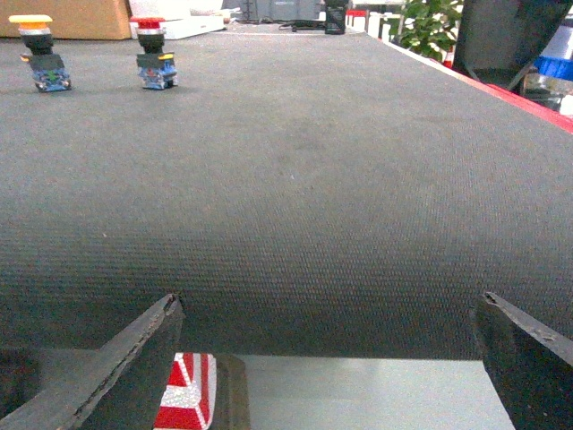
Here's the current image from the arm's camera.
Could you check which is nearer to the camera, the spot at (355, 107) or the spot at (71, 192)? The spot at (71, 192)
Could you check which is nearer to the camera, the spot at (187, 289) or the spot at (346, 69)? The spot at (187, 289)
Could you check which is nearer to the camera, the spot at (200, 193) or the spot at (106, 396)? The spot at (106, 396)
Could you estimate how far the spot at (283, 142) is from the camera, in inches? 10.7 inches
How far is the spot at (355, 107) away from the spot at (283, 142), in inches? 5.2 inches
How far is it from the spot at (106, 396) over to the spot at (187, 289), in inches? 4.0 inches
